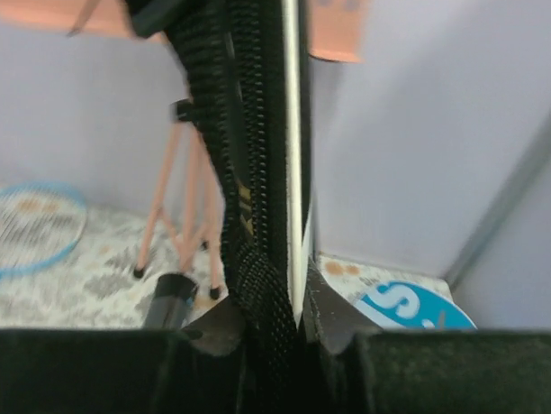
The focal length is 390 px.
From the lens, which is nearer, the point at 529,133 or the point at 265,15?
the point at 265,15

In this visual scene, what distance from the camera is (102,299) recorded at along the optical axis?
0.626 meters

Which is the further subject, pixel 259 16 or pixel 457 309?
pixel 457 309

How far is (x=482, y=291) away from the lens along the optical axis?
72.7 centimetres

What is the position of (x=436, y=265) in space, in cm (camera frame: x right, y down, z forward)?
(34.4, 12.5, 81.9)

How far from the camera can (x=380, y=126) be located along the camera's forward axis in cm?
65.4

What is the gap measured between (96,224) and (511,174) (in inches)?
30.42

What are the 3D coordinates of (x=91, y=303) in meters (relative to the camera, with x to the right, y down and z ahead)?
(-0.290, 0.152, 0.617)

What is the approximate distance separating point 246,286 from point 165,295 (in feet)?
1.802

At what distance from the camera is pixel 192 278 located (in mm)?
696

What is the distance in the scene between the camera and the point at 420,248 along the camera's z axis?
31.39 inches

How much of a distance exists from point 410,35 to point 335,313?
58.2 cm

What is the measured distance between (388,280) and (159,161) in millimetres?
509

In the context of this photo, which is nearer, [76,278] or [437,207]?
[76,278]

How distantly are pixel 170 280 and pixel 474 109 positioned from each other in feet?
1.837

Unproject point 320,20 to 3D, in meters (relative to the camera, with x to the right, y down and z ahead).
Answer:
(0.054, -0.224, 0.470)

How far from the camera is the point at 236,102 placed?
0.083 metres

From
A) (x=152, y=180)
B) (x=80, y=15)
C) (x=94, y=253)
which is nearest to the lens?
(x=80, y=15)

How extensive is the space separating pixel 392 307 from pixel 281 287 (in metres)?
0.679

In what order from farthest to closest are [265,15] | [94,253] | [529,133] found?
[94,253]
[529,133]
[265,15]

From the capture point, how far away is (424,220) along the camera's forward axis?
2.480 ft

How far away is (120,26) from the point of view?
357 millimetres

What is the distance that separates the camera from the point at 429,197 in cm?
72.3
